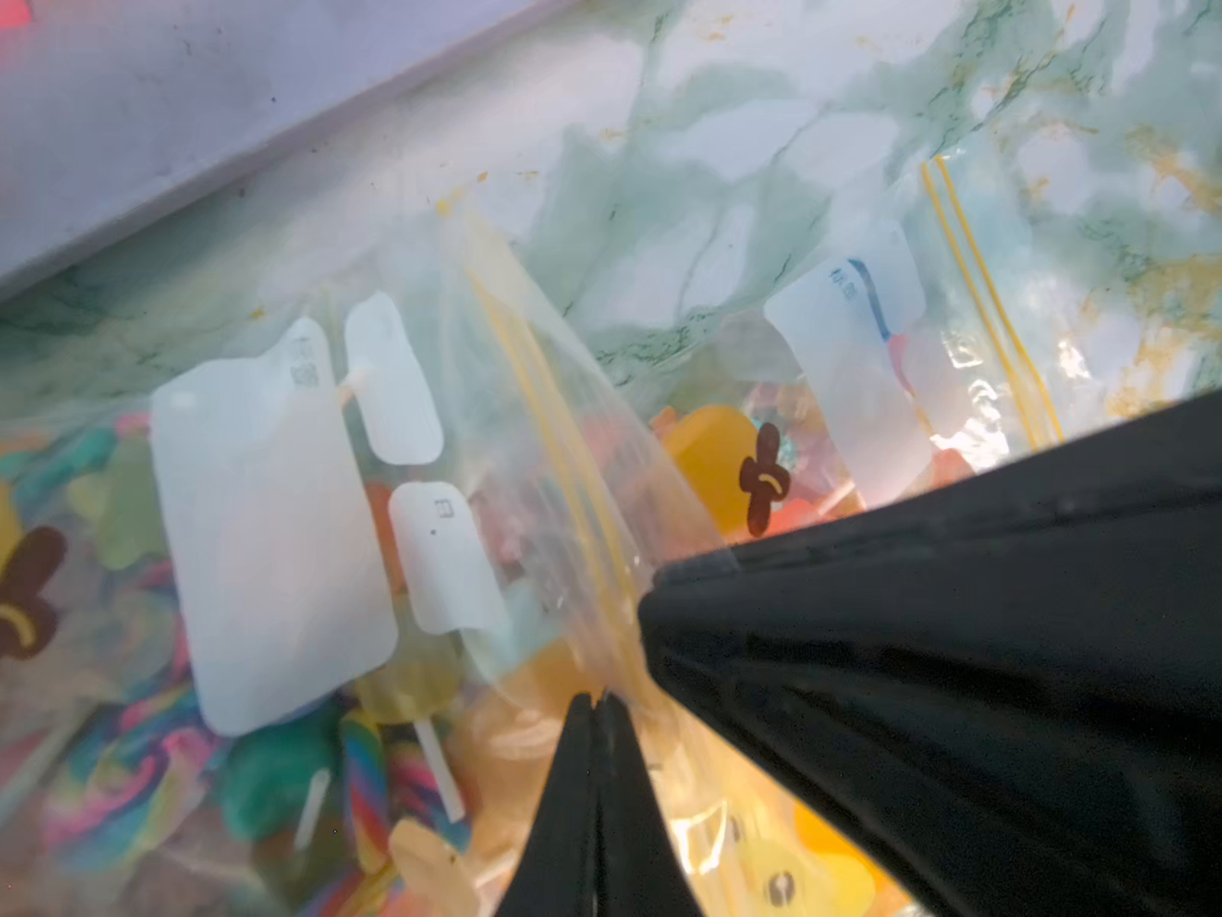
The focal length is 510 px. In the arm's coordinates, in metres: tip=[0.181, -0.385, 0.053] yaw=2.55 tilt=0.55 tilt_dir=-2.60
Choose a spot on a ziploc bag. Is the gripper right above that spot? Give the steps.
Ziploc bag: at (906, 367)
Where the gripper would land: (580, 707)
Gap right in the picture ≈ 0.091 m
Gap up in the picture ≈ 0.067 m
Picture right, in the arm's axes = (cos(yaw), sin(yaw)) = (cos(2.55), sin(2.55)) = (-0.830, 0.558)
Picture up, in the arm's axes = (-sin(yaw), cos(yaw)) = (-0.558, -0.830)
Move = gap right · picture right + gap up · picture up = 0.091 · (-0.830, 0.558) + 0.067 · (-0.558, -0.830) = (-0.113, -0.005) m
New position = tip + move = (0.181, -0.385) + (-0.113, -0.005) = (0.068, -0.390) m
Distance to move = √((-0.113)² + (-0.005)²) = 0.113 m
Lined up (within 0.02 m)? 0.113 ≥ 0.02, so no
